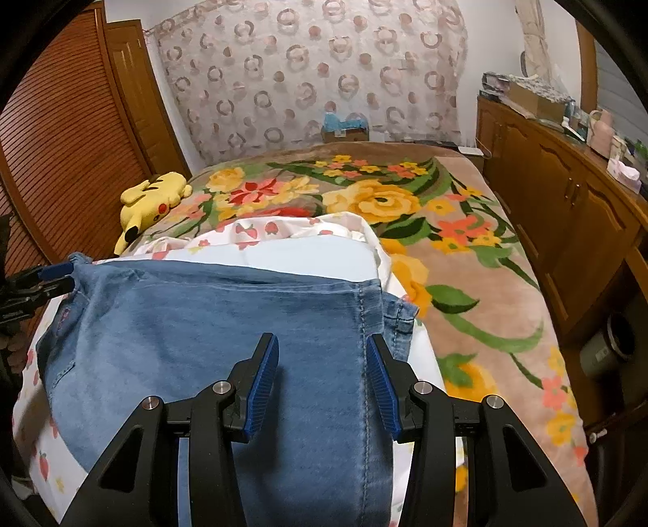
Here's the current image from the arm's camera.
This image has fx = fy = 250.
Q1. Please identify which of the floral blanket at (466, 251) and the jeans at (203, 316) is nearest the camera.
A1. Closer: the jeans

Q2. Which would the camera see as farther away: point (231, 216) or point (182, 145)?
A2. Point (182, 145) is deeper.

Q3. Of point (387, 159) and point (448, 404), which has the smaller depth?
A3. Should be point (448, 404).

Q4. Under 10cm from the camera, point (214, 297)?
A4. no

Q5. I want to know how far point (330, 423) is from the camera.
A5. It's 9.8cm away.

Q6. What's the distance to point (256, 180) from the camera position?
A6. About 94.1cm.

